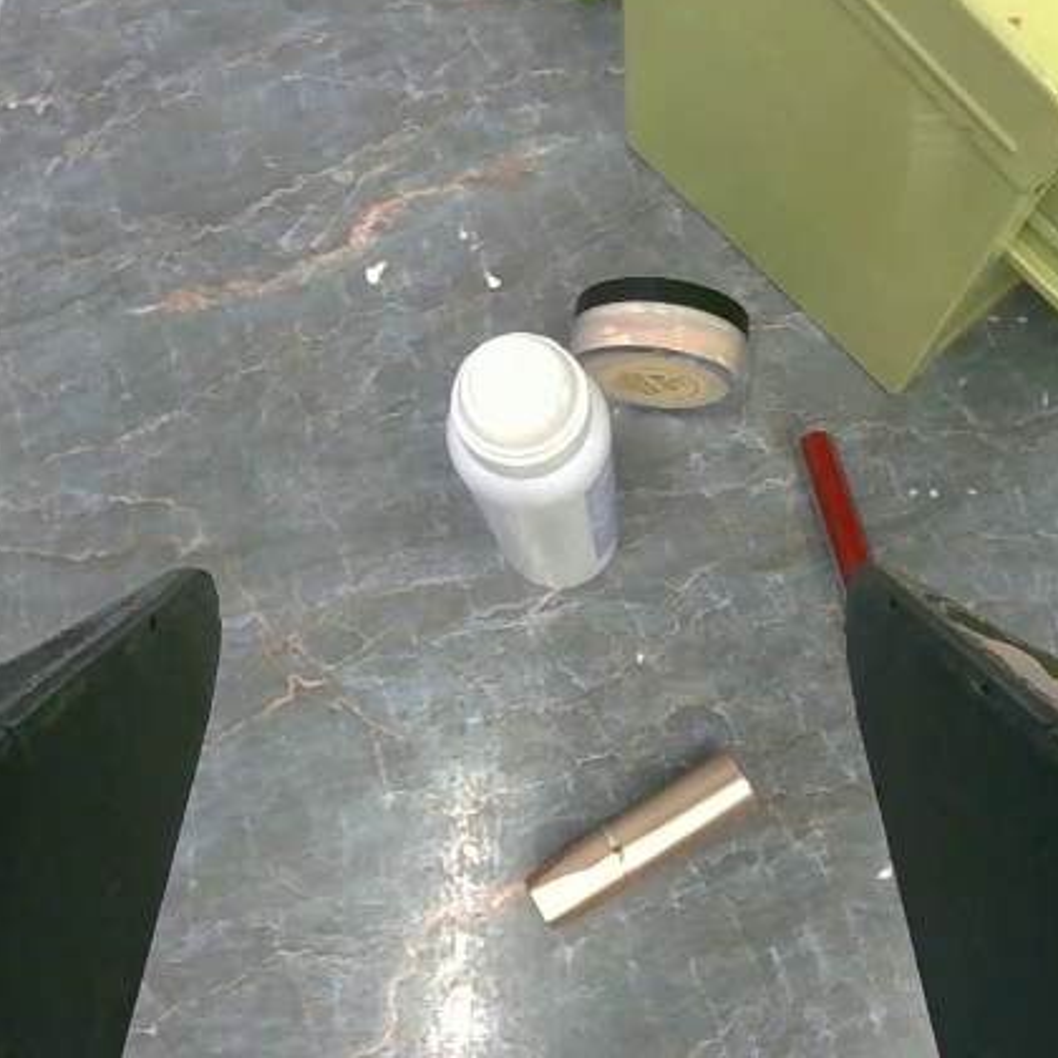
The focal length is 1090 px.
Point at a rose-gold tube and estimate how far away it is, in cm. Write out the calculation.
Location: (643, 840)
Edge pixels: (534, 907), (741, 772)
Size in pixels = √((741 - 534)² + (907 - 772)²) = 247 px
Real size ≈ 7.9 cm
Depth = focal length · real size / size in pixels = 1090 · 7.9 / 247 = 34.9 cm
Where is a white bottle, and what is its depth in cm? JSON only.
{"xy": [535, 454], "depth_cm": 26.2}
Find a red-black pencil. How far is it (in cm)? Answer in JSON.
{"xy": [830, 500], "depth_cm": 38.5}
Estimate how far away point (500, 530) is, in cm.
32.2
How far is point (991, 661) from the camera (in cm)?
10.6
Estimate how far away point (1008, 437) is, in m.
0.397
